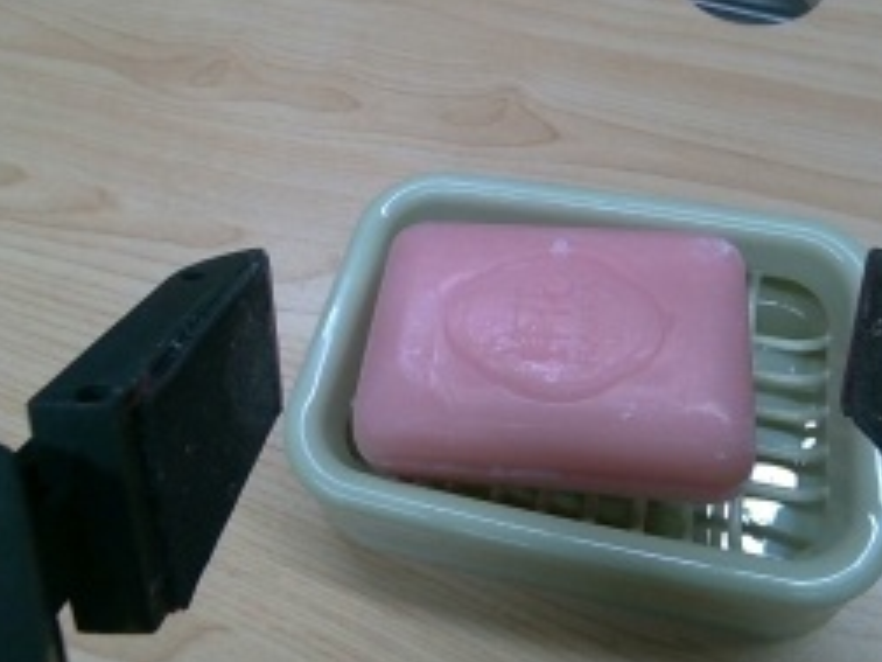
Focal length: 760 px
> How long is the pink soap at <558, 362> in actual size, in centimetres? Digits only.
7.5
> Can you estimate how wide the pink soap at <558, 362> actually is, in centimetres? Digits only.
5.3
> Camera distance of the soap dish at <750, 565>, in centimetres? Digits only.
13.7
